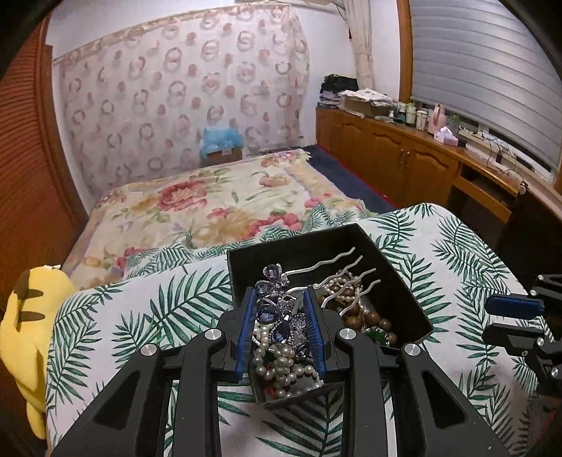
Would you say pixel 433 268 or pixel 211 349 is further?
pixel 433 268

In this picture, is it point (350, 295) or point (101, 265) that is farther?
point (101, 265)

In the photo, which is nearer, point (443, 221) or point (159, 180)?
point (443, 221)

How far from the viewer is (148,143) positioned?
1487 millimetres

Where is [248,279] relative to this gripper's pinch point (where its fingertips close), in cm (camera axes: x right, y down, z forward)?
(-2.9, 0.2, 6.5)

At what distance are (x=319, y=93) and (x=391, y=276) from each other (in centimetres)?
224.1

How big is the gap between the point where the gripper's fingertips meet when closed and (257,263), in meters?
0.065

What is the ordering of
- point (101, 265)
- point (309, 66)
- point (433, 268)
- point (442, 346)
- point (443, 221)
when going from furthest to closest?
point (309, 66) → point (101, 265) → point (443, 221) → point (433, 268) → point (442, 346)

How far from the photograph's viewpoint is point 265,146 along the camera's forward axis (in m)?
1.929

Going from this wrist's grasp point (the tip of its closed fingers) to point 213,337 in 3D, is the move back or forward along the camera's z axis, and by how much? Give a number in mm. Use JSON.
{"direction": "back", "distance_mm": 55}

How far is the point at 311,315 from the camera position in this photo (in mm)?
95

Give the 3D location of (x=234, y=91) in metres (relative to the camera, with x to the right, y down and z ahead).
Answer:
(-0.408, -1.290, 1.538)

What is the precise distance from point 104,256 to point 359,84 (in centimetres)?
227.1

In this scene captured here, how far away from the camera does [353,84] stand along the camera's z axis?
1565 millimetres

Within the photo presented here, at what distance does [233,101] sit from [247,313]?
78.40 inches

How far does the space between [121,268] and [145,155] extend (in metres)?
1.423

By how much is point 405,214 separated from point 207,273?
30.1 cm

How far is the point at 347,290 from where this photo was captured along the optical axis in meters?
0.177

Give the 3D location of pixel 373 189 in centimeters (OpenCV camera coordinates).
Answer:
(44.5, -24.0, 95.2)

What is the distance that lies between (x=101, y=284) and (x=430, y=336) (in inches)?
31.90

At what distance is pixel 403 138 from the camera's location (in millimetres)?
1134

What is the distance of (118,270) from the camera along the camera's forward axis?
58.1 cm

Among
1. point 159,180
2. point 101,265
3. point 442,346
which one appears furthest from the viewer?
point 159,180

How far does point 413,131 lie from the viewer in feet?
3.703

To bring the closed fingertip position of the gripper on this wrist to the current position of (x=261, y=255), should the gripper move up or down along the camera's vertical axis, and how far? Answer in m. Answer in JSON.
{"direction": "up", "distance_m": 0.021}

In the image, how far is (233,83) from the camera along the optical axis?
4.869 feet

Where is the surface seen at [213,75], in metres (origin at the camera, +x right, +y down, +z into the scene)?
(-0.569, -1.388, 1.382)
